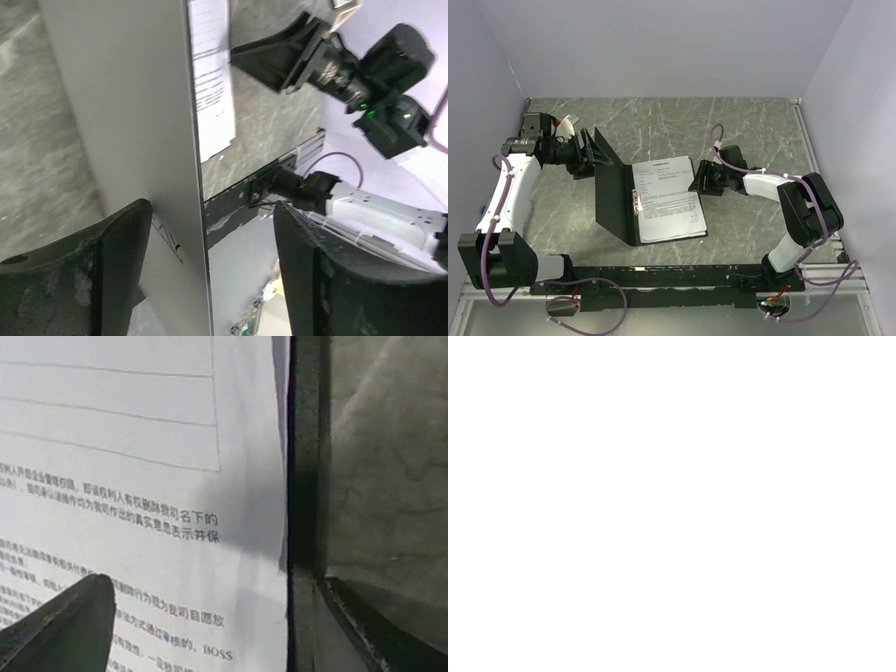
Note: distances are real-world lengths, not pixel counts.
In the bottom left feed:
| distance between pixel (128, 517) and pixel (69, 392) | 4 centimetres. |
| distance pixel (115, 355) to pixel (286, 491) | 6 centimetres. |
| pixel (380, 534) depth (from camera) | 14 centimetres. |
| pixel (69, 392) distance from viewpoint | 18 centimetres. |
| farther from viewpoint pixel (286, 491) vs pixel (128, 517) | Pixel (128, 517). |
